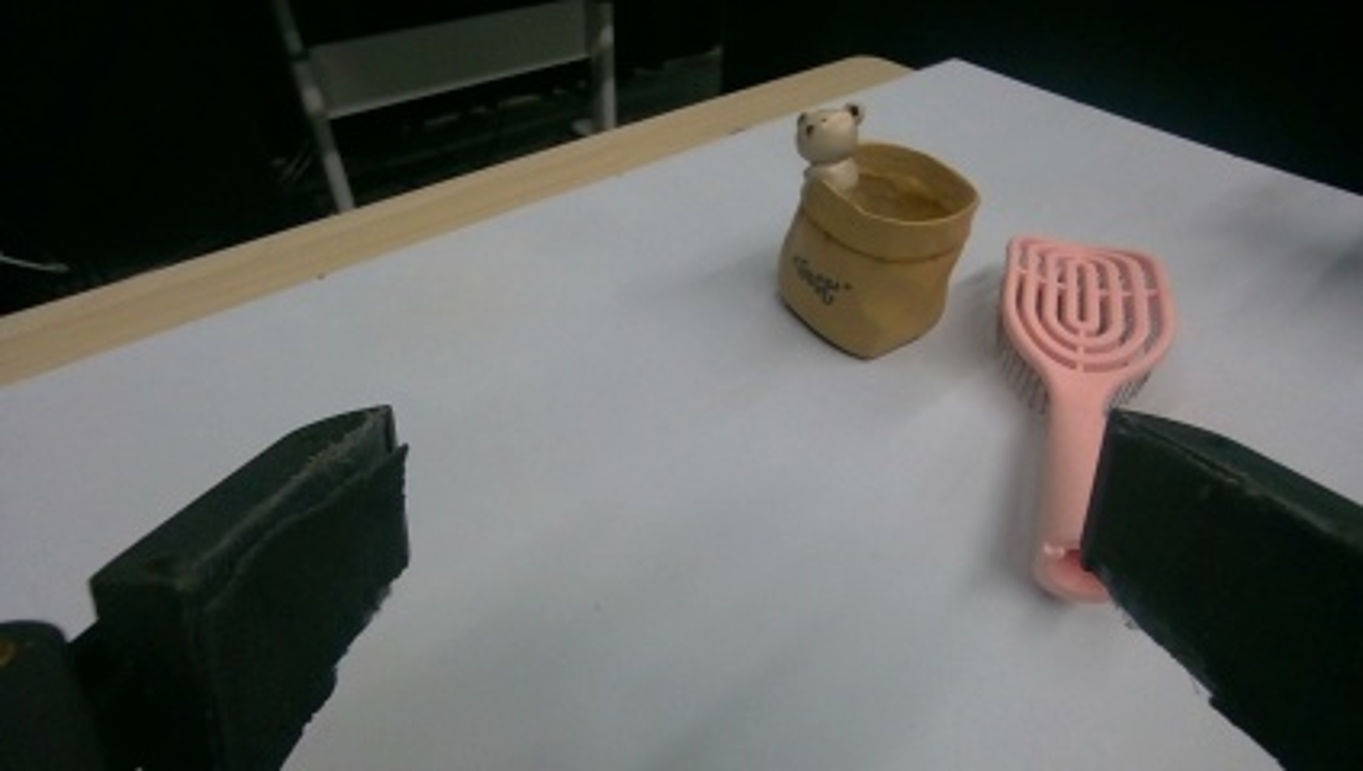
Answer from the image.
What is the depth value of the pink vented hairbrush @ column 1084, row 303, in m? 0.332 m
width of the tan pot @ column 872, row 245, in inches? 3.0 in
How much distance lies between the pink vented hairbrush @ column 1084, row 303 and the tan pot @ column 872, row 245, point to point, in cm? 11.8 cm
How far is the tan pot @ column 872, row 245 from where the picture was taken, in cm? 29.8 cm
